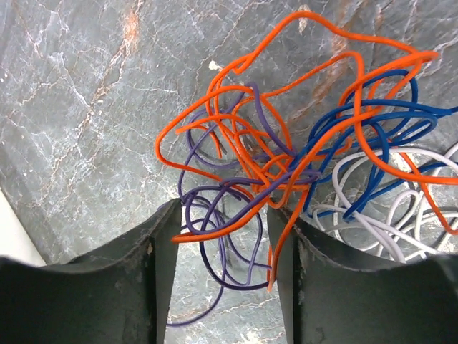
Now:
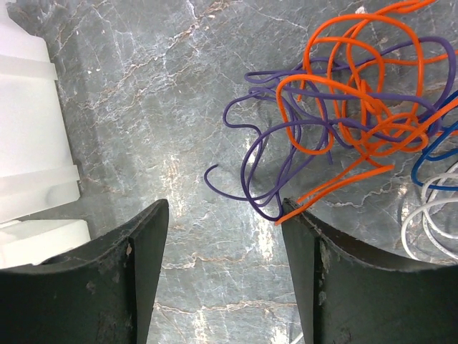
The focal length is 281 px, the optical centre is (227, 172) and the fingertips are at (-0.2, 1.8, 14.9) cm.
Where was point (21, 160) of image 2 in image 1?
out of view
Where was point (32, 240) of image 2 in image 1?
out of view
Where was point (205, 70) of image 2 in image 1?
[113, 149]
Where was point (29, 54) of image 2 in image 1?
out of view
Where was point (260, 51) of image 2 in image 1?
[149, 121]
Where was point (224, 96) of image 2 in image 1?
[136, 167]
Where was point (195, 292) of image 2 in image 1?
out of view
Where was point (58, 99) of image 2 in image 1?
[7, 205]
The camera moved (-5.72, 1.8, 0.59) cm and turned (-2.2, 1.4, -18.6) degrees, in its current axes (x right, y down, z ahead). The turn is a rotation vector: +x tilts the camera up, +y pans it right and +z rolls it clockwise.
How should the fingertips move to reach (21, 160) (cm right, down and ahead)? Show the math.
Match in image 1: out of view, so can't triangulate
Estimated depth ≈ 20.7 cm
Right of the camera ≈ -15.5 cm
Down from the camera ≈ -0.9 cm
From the fingertips = (right, down, depth) − fingertips = (-15.5, -0.9, 20.7) − (-0.2, 1.8, 14.9) = (-15.3, -2.7, 5.8) cm
Is that point where the fingertips would close? no
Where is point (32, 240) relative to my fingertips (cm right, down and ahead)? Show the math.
Match in image 1: out of view, so can't triangulate
Estimated depth ≈ 21.7 cm
Right of the camera ≈ -15.3 cm
Down from the camera ≈ 5.3 cm
From the fingertips = (right, down, depth) − fingertips = (-15.3, 5.3, 21.7) − (-0.2, 1.8, 14.9) = (-15.1, 3.5, 6.8) cm
Is that point where the fingertips would close? no
